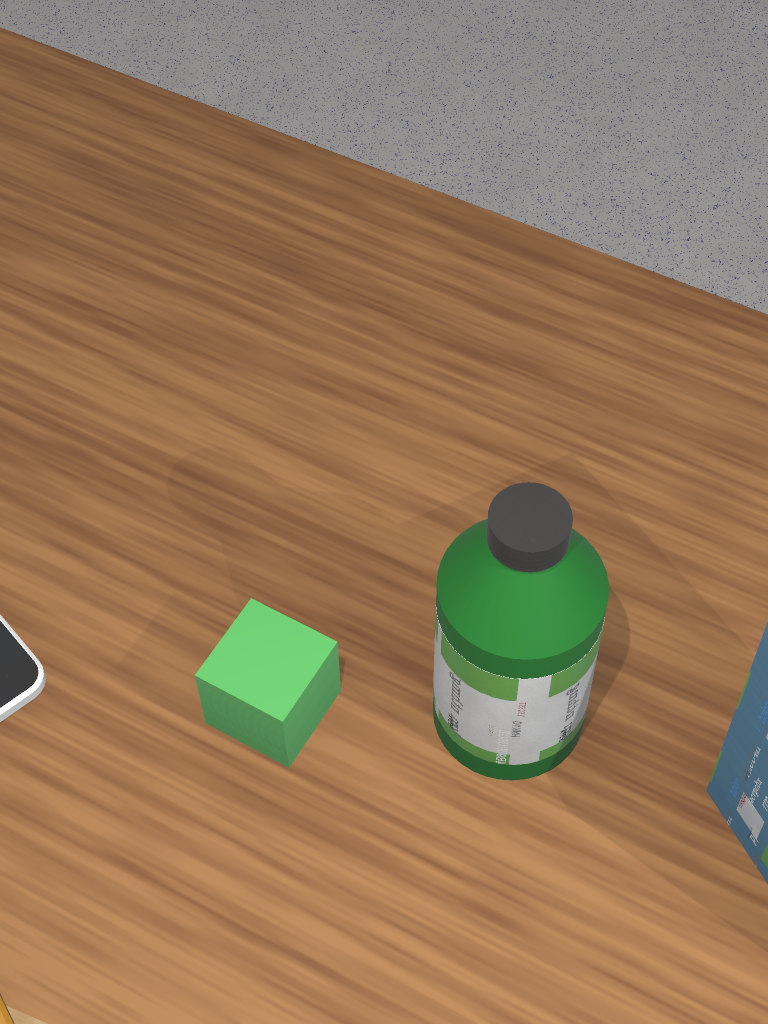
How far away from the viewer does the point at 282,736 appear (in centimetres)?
65.2

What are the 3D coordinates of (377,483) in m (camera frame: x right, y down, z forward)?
(-0.003, -0.013, 0.758)

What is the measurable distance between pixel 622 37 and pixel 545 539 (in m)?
1.90

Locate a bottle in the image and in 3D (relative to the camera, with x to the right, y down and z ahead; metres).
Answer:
[517, 635], at (0.048, 0.045, 0.583)

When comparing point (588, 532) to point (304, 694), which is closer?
point (304, 694)

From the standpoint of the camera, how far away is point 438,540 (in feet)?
2.42

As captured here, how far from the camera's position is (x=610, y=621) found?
2.341 ft

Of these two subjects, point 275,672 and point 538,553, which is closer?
point 538,553

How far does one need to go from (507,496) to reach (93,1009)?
0.837 feet

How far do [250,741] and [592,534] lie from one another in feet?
0.61

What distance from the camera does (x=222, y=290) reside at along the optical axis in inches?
32.60

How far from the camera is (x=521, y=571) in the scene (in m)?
0.57

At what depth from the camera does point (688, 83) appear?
225.0cm

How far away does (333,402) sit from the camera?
78.6cm

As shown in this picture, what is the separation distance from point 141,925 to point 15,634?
14.5cm

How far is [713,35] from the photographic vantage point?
2308mm

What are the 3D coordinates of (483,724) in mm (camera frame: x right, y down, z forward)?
(39, 84, 635)

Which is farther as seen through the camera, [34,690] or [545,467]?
[545,467]
